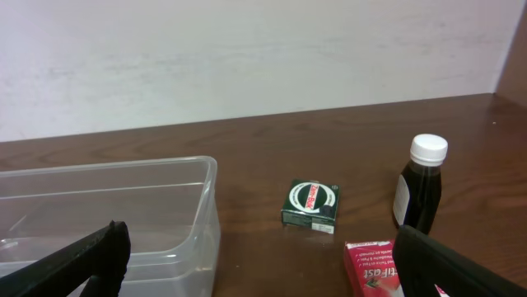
State the distance between the gripper fingertips and the white cap at column 429, row 148.
Answer: around 22.2 cm
State the distance between the gripper fingertips and the small green box at column 311, row 200.
Answer: around 23.8 cm
